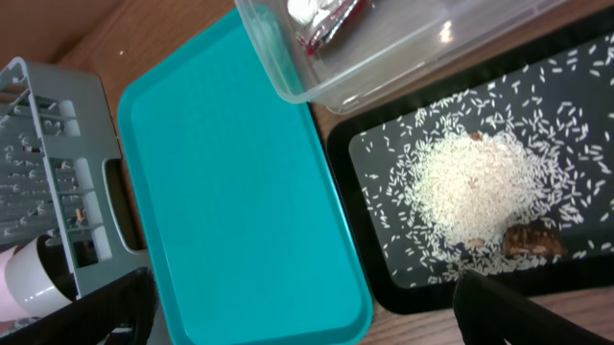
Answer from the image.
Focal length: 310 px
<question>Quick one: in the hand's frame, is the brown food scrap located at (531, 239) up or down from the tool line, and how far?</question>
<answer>down: 86 millimetres</answer>
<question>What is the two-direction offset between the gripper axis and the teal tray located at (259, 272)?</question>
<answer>left: 57 millimetres, down: 204 millimetres</answer>
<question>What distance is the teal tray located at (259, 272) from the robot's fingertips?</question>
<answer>310 millimetres</answer>
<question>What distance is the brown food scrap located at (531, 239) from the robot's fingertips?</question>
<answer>249 millimetres</answer>
